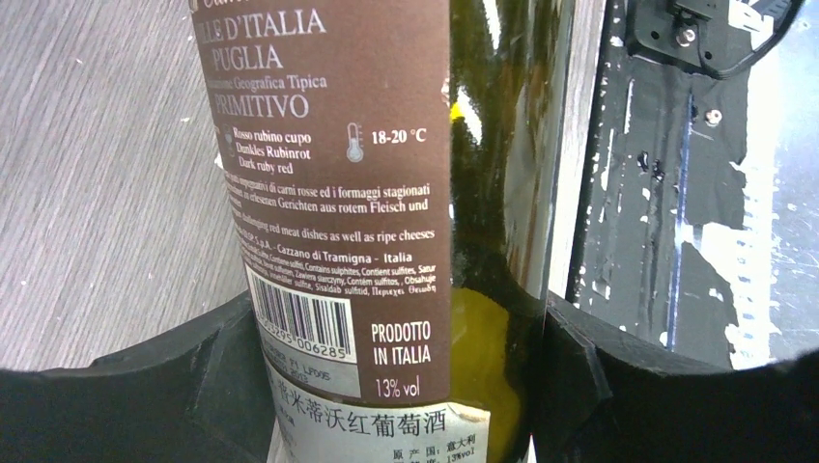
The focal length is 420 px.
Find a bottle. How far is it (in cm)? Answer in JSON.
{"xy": [384, 98], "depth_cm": 5.8}
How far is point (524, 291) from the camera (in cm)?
8.4
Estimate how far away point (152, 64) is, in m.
0.21
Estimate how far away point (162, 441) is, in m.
0.07
